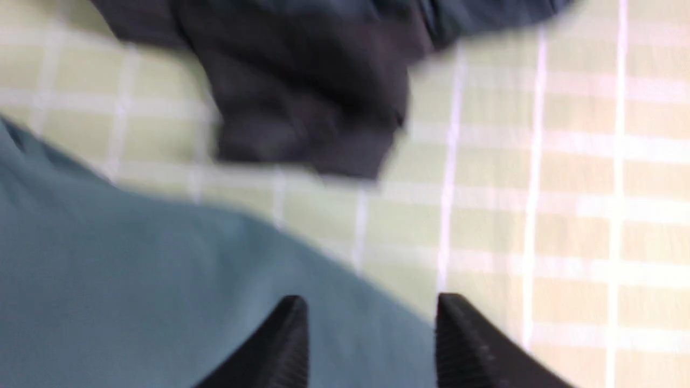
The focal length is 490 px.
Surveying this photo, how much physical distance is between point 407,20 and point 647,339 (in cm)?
21.9

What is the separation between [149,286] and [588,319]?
0.791ft

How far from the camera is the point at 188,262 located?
0.879 ft

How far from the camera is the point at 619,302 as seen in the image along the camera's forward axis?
276 millimetres

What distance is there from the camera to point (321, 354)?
267mm

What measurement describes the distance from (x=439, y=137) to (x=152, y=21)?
6.81 inches

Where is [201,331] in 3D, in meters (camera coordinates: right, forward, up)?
(-0.083, 0.265, -0.069)

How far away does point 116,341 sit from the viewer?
0.257 m

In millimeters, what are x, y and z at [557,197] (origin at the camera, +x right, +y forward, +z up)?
(117, 283, 3)

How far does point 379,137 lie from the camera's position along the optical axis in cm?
26.6

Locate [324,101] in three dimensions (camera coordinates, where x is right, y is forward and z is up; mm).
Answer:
(-17, 266, 55)

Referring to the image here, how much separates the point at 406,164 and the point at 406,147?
10mm

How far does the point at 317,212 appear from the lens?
0.276 metres

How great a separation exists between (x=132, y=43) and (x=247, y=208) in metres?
0.118

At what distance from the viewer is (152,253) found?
0.864 ft

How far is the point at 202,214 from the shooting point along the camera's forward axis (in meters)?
0.273

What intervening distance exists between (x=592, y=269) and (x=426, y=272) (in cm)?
9.4

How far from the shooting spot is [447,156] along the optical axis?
284 mm
